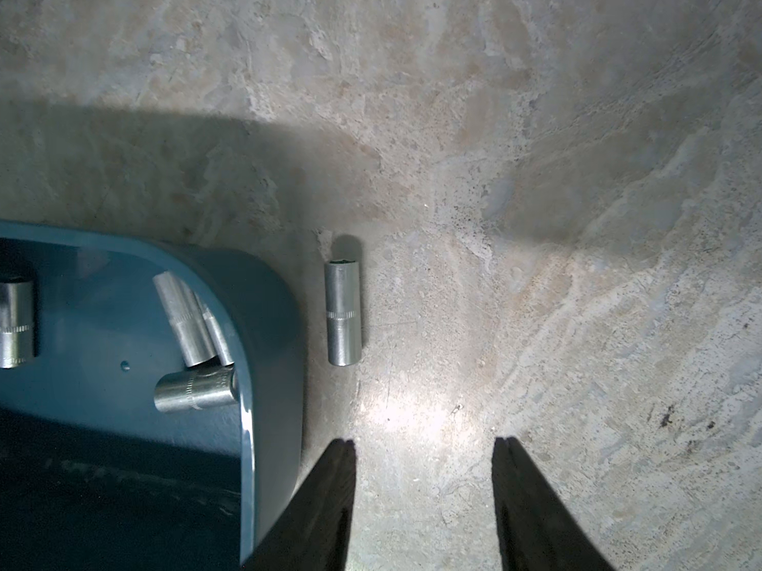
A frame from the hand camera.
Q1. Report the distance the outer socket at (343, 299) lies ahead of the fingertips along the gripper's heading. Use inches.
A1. About 3.2 in, forward only.

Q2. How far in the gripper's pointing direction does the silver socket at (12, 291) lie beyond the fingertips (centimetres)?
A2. Around 9.4 cm forward.

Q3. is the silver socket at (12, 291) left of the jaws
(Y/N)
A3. Y

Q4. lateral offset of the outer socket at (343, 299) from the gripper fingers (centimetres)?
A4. 3.7 cm left.

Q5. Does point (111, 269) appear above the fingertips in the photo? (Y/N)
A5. Y.

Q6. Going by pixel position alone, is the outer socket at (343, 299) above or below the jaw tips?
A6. The outer socket at (343, 299) appears above the jaw tips in the image.

